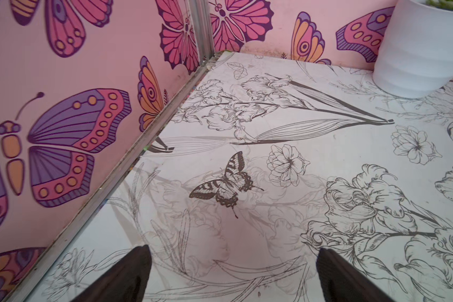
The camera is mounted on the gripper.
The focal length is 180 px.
The depth at the white ribbed pot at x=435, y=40 is 22.5 centimeters.
Centering the claw on the white ribbed pot means moving it 25.3 centimeters to the right and 10.8 centimeters up.
